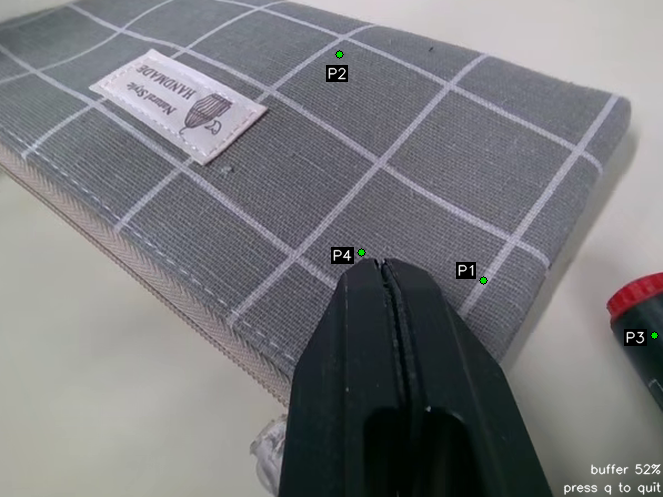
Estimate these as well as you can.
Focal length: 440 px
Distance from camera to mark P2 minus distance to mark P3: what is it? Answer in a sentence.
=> That's about 51 mm.
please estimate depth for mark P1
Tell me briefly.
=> 99 mm or so.
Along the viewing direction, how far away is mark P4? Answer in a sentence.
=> The camera is 104 mm from mark P4.
